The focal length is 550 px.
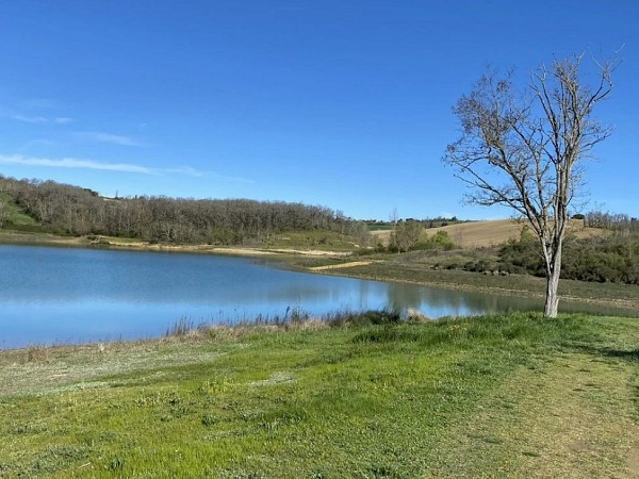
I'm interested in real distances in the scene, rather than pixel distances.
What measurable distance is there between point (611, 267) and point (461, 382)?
53577 millimetres

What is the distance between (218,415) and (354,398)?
1.90 m

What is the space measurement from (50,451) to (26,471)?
20.3 inches

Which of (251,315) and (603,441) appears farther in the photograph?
(251,315)

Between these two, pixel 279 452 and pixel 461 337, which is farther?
pixel 461 337

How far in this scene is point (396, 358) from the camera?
36.5ft

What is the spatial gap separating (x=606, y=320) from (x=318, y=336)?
9.22 meters

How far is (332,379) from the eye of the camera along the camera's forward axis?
9.47 m

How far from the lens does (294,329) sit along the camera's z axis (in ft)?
72.0

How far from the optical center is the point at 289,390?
29.3 feet

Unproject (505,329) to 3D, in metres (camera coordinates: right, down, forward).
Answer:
(4.75, 2.30, 14.02)

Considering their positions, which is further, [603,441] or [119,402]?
[119,402]

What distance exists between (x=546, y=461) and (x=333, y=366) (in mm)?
5728

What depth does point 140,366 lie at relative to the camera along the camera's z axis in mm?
15186

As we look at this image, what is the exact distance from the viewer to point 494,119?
770 inches

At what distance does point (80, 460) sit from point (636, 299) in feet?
156

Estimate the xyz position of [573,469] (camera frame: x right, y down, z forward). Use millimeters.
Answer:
(2447, 2221, 5273)

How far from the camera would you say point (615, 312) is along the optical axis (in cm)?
3603

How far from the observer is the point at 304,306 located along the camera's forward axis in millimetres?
37468

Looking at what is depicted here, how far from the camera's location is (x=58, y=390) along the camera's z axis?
455 inches

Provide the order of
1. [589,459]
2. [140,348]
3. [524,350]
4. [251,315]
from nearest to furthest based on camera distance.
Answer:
1. [589,459]
2. [524,350]
3. [140,348]
4. [251,315]

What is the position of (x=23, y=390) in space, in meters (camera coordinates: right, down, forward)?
(-6.58, 3.36, 12.46)

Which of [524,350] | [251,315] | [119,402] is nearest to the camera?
[119,402]
